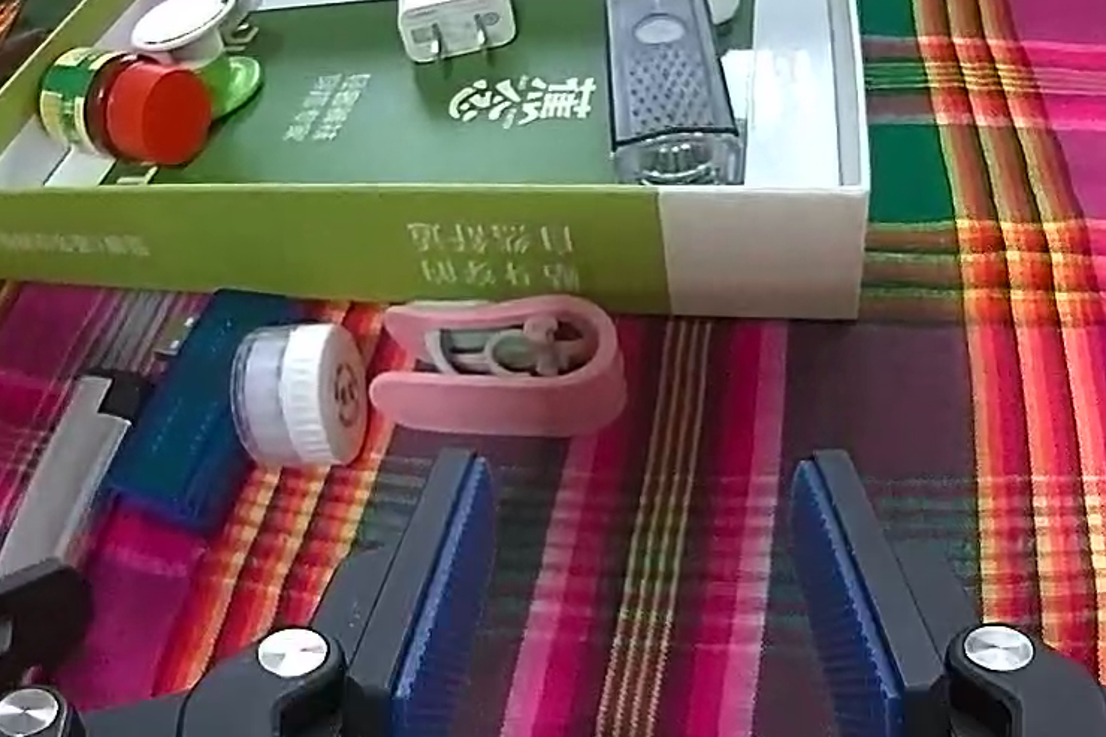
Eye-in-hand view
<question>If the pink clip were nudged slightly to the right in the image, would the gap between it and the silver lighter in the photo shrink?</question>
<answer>No.</answer>
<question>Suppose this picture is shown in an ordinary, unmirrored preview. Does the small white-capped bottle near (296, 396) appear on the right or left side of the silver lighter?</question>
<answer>Right.</answer>
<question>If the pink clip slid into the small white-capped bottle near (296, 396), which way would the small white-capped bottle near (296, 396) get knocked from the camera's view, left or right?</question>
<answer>Left.</answer>
